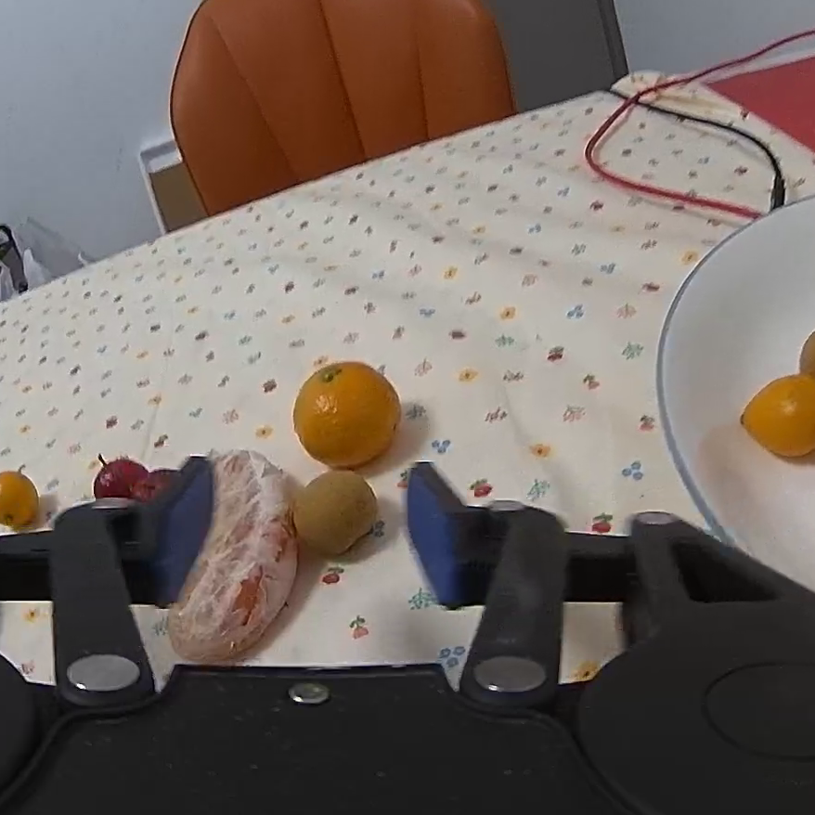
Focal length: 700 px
(1) Would turning the camera to the right make the white bowl at (717, 291) drift toward the edge of the frame?
Options: yes | no
Solution: no
(2) Sweeping sideways from the photo's centre, which direction gets you to the peeled pomelo segment before you hit the edge, left or right?
Options: left | right
Solution: left
